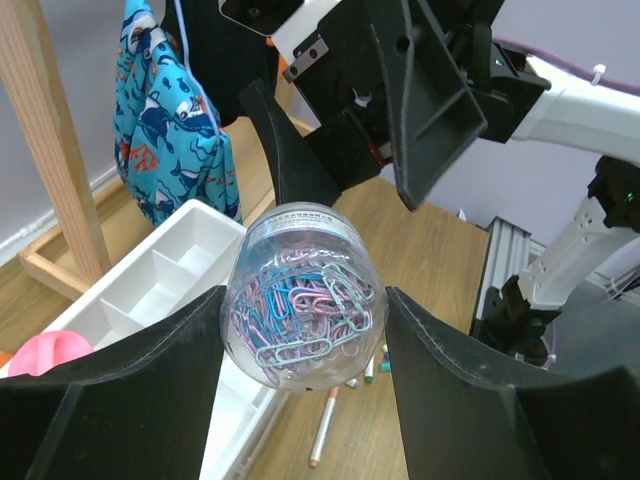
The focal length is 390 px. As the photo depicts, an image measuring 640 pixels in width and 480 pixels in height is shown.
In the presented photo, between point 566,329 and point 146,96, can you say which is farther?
point 566,329

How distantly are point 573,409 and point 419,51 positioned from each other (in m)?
0.205

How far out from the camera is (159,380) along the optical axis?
82 mm

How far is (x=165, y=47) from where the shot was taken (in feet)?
1.359

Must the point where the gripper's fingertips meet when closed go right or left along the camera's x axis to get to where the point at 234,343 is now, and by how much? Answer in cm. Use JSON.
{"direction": "left", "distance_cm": 2.3}

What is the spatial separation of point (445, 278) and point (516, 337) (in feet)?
0.571

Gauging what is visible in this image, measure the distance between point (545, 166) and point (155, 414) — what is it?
2.933 ft

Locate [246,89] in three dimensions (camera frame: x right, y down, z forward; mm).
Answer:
(-52, -107, 269)

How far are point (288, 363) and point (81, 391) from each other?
0.078 metres

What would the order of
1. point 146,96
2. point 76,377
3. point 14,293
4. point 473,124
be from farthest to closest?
1. point 14,293
2. point 146,96
3. point 473,124
4. point 76,377

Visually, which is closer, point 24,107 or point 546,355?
point 24,107

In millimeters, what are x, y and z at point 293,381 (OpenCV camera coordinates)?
(-10, 46, 132)

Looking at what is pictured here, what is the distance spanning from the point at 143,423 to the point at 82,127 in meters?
0.708

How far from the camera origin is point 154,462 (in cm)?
8.0

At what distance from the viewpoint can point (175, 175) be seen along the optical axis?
0.425 metres

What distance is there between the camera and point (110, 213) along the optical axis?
0.659 meters

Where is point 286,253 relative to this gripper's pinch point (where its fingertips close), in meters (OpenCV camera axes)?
(-0.005, -0.016, -0.023)

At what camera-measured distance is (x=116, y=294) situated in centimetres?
33.7

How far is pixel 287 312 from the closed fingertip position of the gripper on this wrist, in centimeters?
2.9

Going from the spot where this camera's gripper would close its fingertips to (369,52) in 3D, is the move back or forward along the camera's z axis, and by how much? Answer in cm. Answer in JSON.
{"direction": "forward", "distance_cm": 8.0}

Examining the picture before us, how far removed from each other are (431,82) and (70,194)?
358 millimetres

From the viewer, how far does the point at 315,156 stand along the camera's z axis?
28.5 cm

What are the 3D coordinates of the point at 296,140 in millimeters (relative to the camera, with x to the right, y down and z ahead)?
(-18, -73, 274)

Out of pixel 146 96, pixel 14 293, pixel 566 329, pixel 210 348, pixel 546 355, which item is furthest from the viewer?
pixel 566 329

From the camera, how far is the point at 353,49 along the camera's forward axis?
232 millimetres

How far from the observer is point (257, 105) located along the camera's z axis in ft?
0.881

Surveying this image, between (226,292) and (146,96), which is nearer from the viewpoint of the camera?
(226,292)
